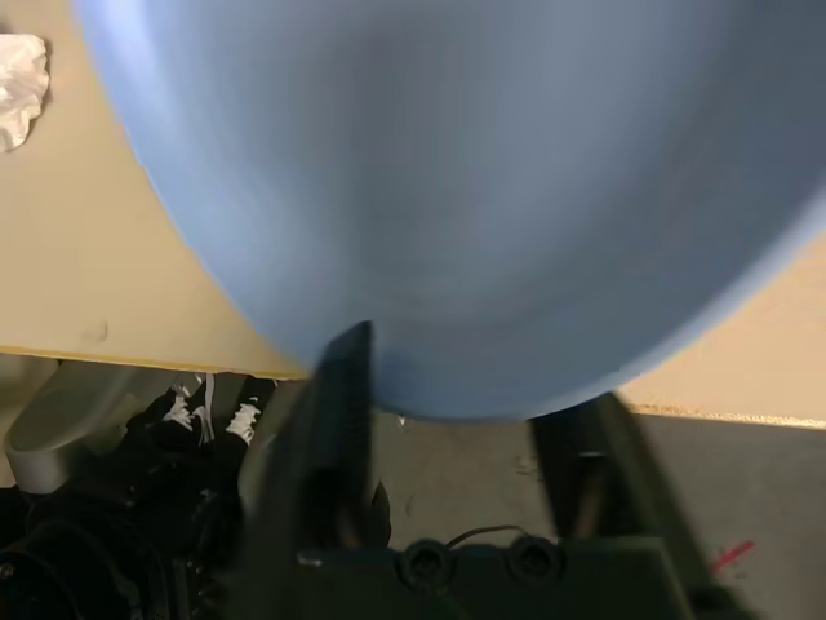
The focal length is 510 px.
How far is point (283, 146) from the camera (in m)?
0.15
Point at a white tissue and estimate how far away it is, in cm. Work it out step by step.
Position in the image: (23, 78)
Endpoints: (24, 35), (24, 141)
Apparent size = 141 - 35 = 106 px
Physical size ≈ 4.1 cm
Depth = focal length · physical size / apparent size = 510 · 4.1 / 106 = 19.7 cm
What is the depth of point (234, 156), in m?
0.15
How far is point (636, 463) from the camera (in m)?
0.07
